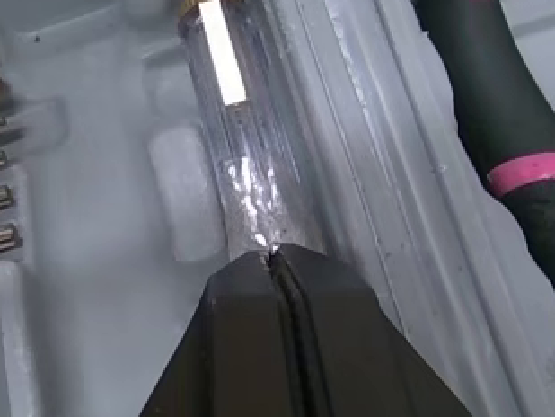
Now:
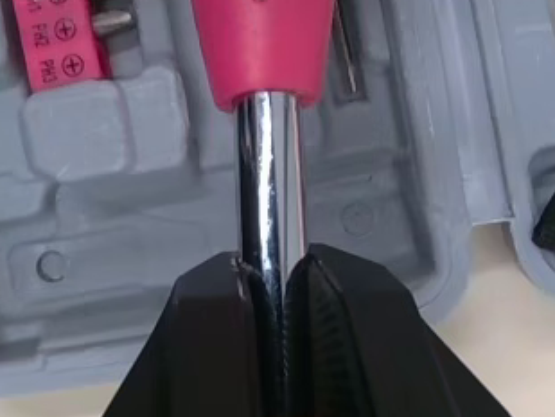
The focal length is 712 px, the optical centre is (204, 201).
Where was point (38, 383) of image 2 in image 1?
out of view
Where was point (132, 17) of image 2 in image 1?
out of view
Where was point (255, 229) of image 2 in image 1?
out of view
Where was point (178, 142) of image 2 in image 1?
out of view
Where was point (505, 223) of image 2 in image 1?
out of view
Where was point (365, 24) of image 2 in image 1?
out of view
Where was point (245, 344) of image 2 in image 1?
on the gripper
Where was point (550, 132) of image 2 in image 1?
out of view
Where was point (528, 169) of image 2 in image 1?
out of view
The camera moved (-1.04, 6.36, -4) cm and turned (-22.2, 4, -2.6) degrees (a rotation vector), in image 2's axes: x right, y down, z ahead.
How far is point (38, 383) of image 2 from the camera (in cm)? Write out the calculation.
Match in image 1: out of view, so can't triangulate
Estimated depth ≈ 15.1 cm
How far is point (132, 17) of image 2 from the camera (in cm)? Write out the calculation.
Match in image 1: out of view, so can't triangulate
Estimated depth ≈ 14.8 cm
